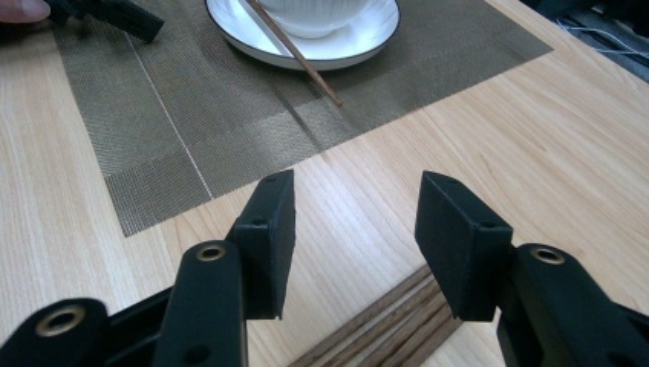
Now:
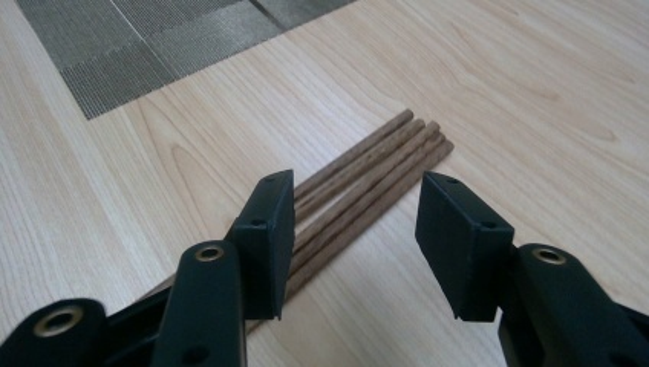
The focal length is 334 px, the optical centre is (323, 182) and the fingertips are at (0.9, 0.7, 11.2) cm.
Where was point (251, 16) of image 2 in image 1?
[291, 130]
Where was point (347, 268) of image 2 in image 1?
out of view
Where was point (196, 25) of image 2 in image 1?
[238, 136]
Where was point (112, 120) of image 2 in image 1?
[148, 239]
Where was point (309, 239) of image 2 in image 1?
out of view
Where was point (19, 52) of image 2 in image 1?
[70, 153]
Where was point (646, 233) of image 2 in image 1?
out of view
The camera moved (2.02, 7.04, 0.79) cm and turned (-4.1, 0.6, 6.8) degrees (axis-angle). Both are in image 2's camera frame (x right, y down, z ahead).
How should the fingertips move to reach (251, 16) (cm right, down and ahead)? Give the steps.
Same point in image 1: (291, 130)
Lens distortion: small
With the camera's turn undone = (291, 130) rotated by (4.1, -0.6, -6.8) degrees = (280, 110)
Disparity in y = 110 - 16 = 94 px
Pixels from centre = 110 - 182 = -72 px
Depth = (focal length * move down - pixels from centre * move ahead) / disparity = (334 * 7.04 - (-72) * 0.79) / 94 = (2351.36 - (-56.88)) / 94 = 2408.24 / 94 = 25.6 cm
Right of the camera: about -5.6 cm
Down from the camera: about -12.9 cm
Offset = (right, down, depth) - fingertips = (-5.6, -12.9, 25.6) - (0.9, 0.7, 11.2) = (-6.5, -13.6, 14.4) cm
Between the fingers? no
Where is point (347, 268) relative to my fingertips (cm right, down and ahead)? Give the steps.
Same point in image 1: out of view, so can't triangulate
Depth by eye: about 16.1 cm
Right of the camera = (x - centre x) * depth / focal length = (347 - 323) * 16.1 / 334 = 1.2 cm
Down from the camera = (y - centre y) * depth / focal length = (268 - 182) * 16.1 / 334 = 4.1 cm
Offset = (right, down, depth) - fingertips = (1.2, 4.1, 16.1) - (0.9, 0.7, 11.2) = (0.3, 3.4, 4.9) cm
Between the fingers? no
